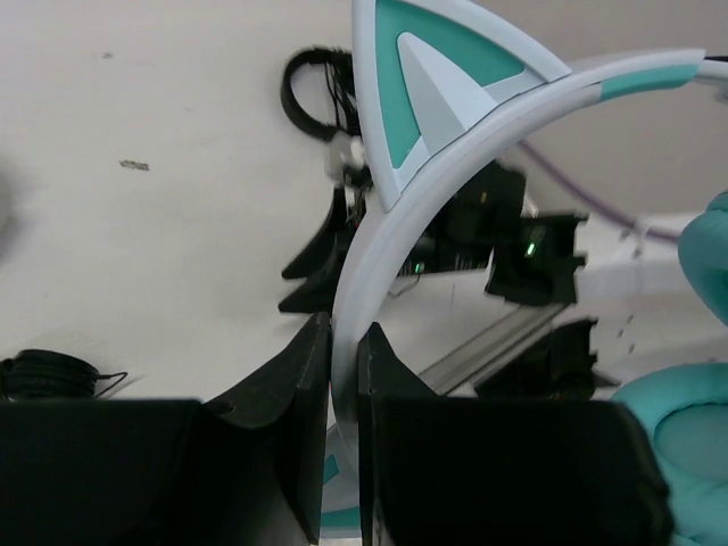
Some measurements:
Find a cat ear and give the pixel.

(x=438, y=80)

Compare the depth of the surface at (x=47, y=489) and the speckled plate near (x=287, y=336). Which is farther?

Not in the image

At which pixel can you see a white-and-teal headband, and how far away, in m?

(x=381, y=243), 0.116 m

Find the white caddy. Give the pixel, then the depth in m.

Not in view

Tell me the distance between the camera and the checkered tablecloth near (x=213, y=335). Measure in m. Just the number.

No checkered tablecloth visible

